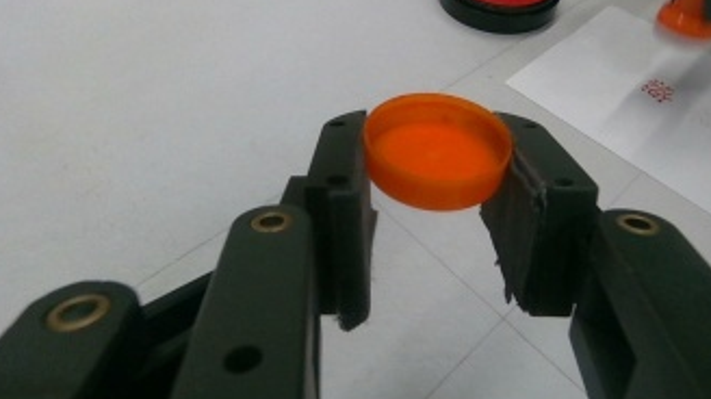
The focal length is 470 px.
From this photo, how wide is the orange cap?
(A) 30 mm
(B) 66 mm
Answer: (A)
